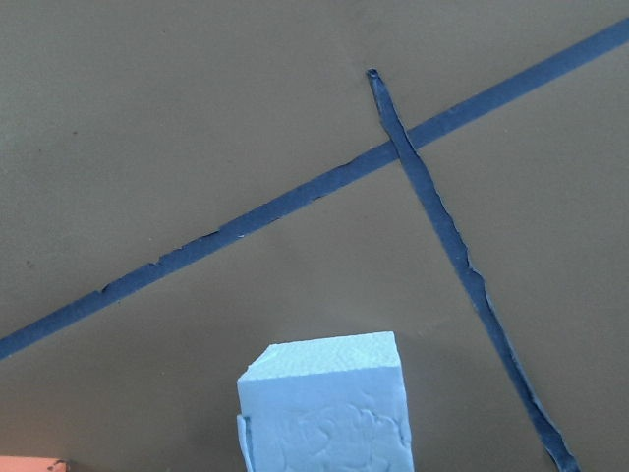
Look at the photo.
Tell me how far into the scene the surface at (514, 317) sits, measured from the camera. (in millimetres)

Somewhere near 207 mm.

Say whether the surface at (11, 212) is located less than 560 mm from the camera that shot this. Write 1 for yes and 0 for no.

1

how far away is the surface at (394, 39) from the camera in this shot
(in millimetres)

Close to 214 mm.

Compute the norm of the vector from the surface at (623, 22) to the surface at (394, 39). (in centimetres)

Roughly 10.1 cm in a straight line.

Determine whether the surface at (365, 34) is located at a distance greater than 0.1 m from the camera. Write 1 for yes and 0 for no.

1

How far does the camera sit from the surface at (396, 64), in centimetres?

21.4 cm or so.

